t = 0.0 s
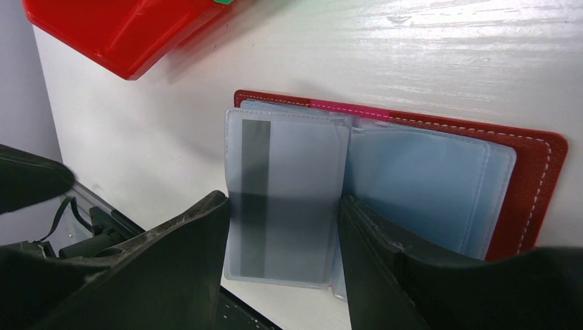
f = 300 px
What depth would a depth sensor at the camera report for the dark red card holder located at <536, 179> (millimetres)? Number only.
100
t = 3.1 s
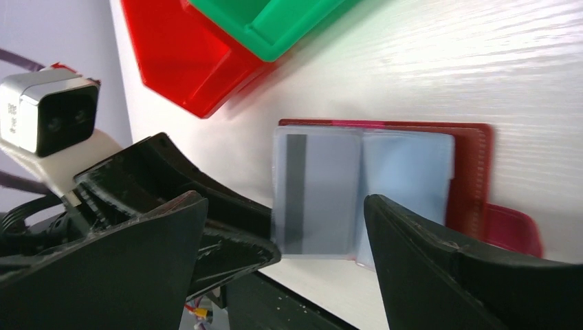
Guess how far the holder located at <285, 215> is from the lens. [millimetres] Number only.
202
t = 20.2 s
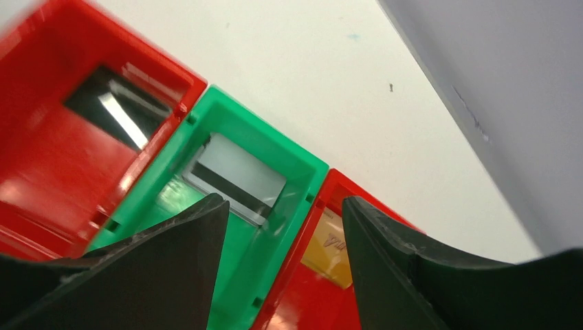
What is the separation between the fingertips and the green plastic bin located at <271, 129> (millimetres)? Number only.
107
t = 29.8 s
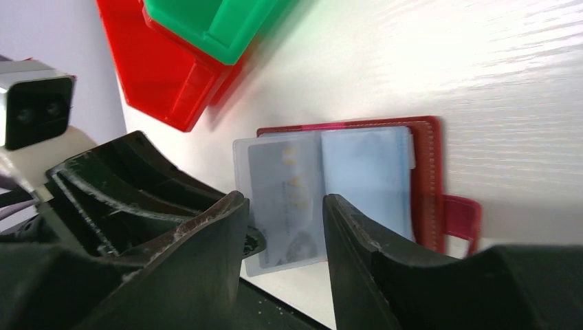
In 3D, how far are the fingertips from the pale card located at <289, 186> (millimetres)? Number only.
48
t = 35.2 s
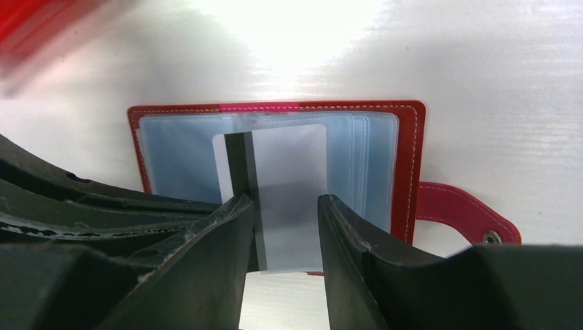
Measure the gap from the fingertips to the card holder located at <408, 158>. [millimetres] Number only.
65
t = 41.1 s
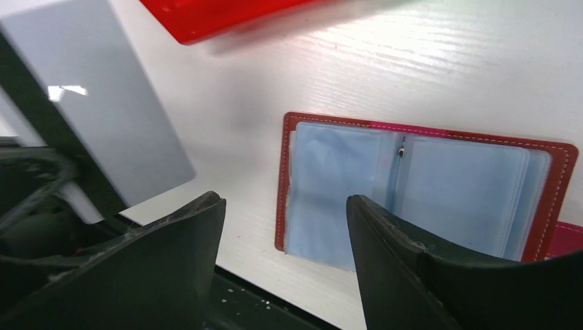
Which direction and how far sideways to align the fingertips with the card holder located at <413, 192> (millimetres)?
right by 78
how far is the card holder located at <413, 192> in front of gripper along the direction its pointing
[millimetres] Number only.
20
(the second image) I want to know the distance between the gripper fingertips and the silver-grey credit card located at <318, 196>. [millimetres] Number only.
54
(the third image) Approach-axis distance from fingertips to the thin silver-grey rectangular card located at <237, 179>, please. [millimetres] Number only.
93
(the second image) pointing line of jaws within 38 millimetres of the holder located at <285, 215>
No.
